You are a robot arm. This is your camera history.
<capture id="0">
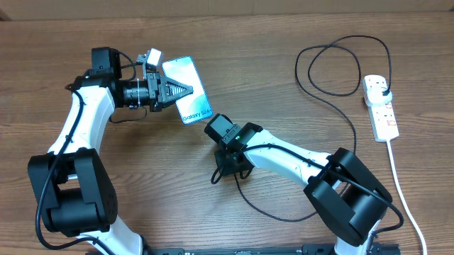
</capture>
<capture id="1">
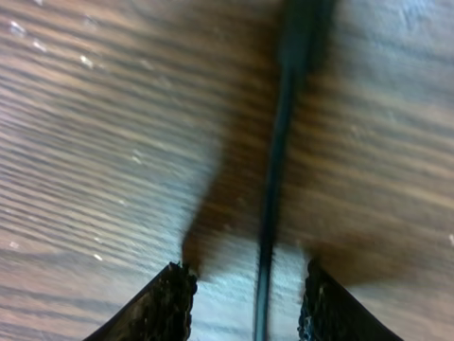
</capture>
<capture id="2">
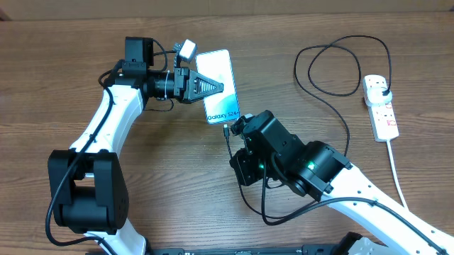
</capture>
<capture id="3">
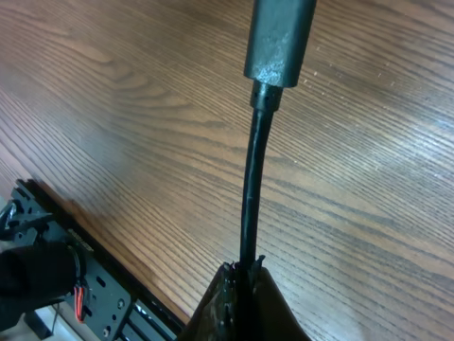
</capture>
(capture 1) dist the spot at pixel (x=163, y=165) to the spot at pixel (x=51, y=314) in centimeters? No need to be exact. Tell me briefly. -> My estimate is 8 cm.
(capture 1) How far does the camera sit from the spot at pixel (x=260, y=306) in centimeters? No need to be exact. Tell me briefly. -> Around 10 cm.
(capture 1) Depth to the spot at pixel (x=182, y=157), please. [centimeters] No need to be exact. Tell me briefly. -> 9 cm, roughly.
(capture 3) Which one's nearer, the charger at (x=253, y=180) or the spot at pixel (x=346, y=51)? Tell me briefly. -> The charger at (x=253, y=180) is nearer.
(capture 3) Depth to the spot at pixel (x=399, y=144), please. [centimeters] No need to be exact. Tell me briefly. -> Roughly 23 cm.
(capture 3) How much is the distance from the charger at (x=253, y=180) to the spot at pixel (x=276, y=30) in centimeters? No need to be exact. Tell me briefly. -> 4 cm
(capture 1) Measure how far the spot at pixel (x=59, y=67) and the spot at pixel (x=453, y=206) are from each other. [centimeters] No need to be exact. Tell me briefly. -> Around 11 cm.
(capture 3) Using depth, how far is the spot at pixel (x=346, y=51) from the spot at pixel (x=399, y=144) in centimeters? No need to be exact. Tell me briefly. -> That's roughly 9 cm.
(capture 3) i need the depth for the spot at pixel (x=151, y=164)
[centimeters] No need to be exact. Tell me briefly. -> Approximately 35 cm.
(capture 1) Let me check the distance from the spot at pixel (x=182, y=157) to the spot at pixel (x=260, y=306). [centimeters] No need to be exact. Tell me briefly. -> roughly 6 cm
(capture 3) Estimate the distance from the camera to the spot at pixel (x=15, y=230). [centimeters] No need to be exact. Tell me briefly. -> 37 cm from the camera.
